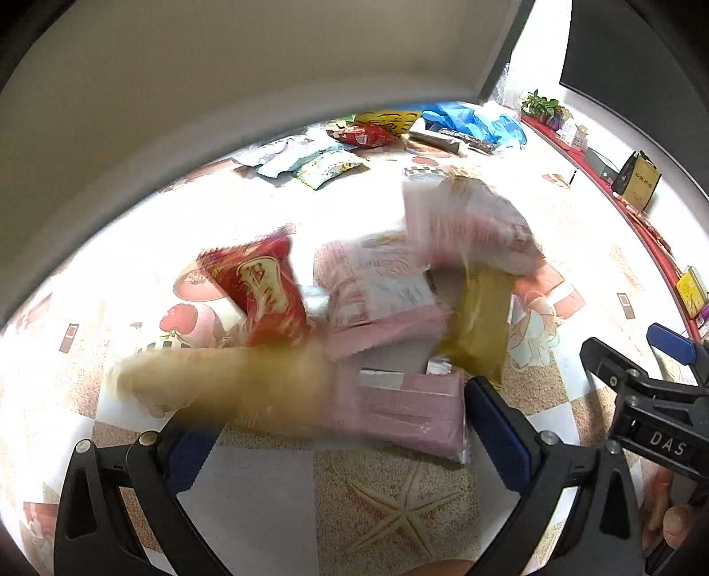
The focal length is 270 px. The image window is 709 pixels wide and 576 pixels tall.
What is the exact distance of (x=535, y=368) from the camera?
114mm

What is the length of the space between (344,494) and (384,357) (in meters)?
0.06

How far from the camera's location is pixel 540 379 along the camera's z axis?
110 mm

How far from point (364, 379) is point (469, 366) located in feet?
0.16

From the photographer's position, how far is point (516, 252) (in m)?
0.11

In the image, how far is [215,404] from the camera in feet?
0.28

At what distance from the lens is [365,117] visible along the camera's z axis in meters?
0.22

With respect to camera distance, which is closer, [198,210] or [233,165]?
[198,210]

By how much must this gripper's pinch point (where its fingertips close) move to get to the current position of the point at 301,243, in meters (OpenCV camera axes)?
(-0.028, -0.071, 0.031)

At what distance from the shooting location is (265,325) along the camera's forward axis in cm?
9.8

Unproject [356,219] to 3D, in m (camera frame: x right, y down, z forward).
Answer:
(0.006, -0.055, 0.175)

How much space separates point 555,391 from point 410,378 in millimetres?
87

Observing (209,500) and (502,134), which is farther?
(502,134)

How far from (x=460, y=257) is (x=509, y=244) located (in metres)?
0.03

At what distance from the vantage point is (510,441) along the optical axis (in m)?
0.07

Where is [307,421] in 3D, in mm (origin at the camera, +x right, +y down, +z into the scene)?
(-15, 42, 91)

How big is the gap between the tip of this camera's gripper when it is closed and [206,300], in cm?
8.7

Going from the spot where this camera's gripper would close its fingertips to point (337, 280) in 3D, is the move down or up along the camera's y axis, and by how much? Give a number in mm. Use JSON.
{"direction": "up", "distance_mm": 45}

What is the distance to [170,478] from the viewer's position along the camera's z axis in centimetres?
5.3

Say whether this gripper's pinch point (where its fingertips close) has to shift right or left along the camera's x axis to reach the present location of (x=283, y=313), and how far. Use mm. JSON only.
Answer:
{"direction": "left", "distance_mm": 24}

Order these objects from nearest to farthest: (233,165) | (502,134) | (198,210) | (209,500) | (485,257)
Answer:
(209,500) → (485,257) → (198,210) → (233,165) → (502,134)

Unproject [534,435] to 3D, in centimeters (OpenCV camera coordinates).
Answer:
(5.9, 4.2, 6.3)

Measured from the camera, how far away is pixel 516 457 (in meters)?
0.06

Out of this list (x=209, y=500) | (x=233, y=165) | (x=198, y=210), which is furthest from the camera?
(x=233, y=165)

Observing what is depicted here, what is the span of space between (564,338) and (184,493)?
8.36 inches

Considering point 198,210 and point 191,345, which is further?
point 198,210

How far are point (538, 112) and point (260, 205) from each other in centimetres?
237.7
